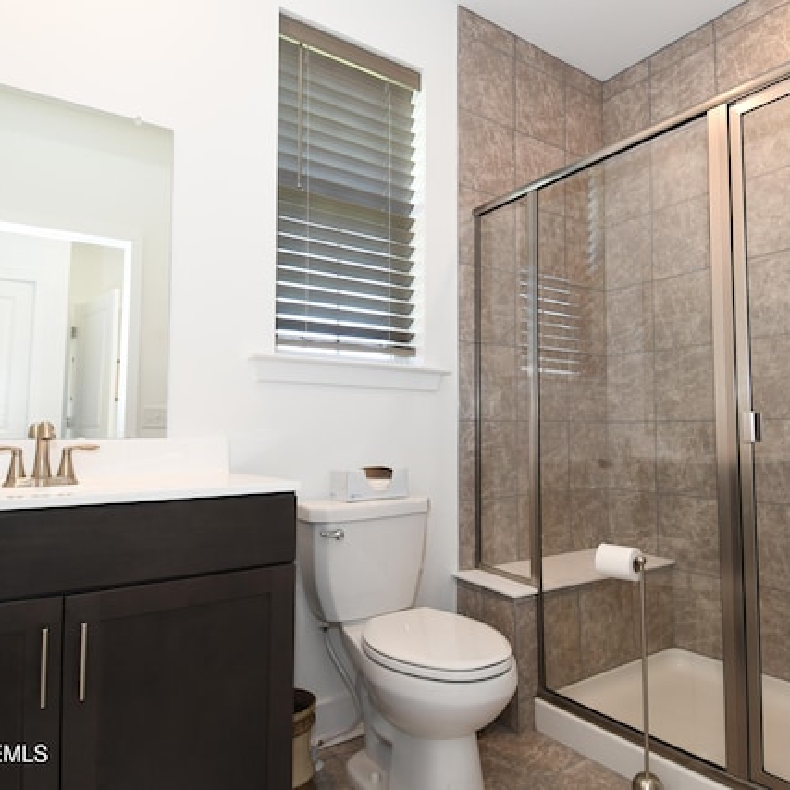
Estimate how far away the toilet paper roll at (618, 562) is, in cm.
168.1
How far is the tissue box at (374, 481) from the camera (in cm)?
197.4
